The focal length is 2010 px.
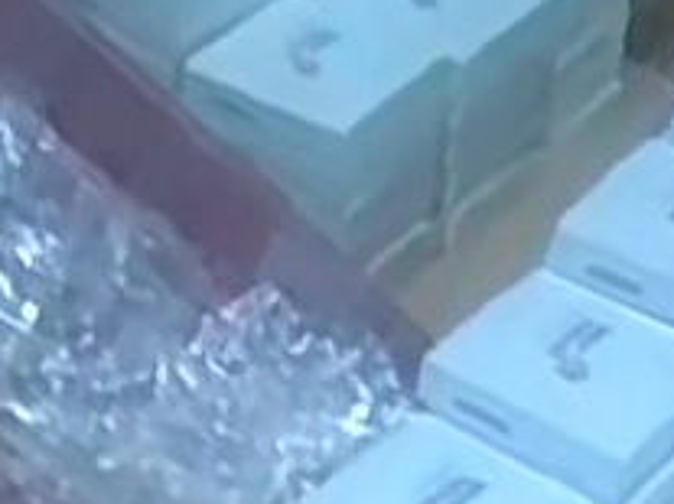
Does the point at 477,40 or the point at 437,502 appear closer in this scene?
the point at 437,502

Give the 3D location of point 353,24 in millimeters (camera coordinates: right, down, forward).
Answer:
(7, -97, 869)

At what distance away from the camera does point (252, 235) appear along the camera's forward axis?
811 mm

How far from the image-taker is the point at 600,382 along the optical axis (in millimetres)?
731

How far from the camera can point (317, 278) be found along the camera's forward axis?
802 mm

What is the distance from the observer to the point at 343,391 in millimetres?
773

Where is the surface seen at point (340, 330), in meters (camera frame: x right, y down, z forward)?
(0.001, 0.031, 0.792)

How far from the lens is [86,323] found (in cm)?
76.5

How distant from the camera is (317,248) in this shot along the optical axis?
0.802 meters

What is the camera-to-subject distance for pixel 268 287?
0.804 m

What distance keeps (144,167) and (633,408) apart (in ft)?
0.746

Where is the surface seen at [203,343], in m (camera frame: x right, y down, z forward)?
(-0.052, 0.035, 0.781)

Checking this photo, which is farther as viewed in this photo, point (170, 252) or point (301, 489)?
point (170, 252)

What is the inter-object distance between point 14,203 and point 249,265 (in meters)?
0.098

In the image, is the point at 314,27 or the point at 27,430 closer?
the point at 27,430

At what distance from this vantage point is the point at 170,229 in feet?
2.680

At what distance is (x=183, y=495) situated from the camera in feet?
2.382

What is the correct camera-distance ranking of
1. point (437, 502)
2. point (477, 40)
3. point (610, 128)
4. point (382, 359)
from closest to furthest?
point (437, 502) < point (382, 359) < point (477, 40) < point (610, 128)

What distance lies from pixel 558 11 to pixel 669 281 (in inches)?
8.09

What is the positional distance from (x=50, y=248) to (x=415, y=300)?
0.231m

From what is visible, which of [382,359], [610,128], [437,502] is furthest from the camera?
[610,128]

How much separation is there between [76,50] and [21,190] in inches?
2.49

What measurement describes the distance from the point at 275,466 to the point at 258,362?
2.02 inches
